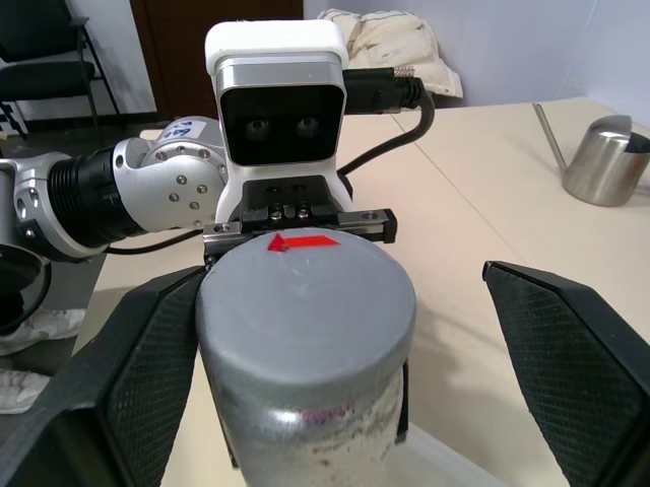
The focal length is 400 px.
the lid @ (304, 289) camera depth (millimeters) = 87
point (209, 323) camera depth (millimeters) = 81
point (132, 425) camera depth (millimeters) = 62
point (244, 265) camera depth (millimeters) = 95
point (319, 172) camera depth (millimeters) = 166
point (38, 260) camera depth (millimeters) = 240
